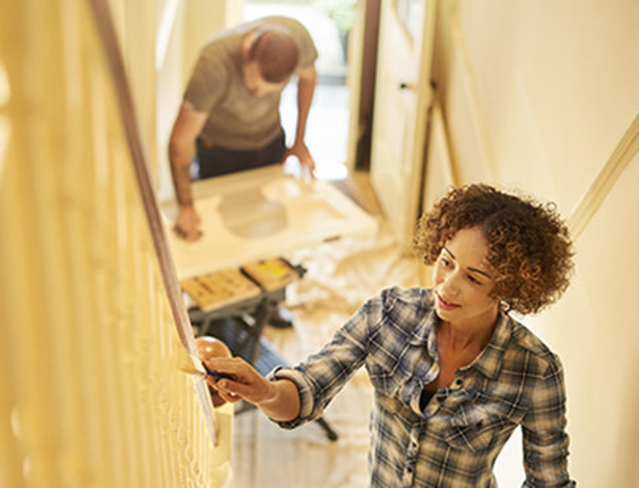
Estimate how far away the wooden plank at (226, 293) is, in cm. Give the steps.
Opposite edges: (180, 282), (261, 290)
True size ≈ 35.4 cm
Size in pixels = √((261 - 180)² + (290 - 282)²) = 81 px
Focal length ≈ 680 px
Depth = focal length × true size / size in pixels = 680 × 35.4 / 81 = 297.2 cm
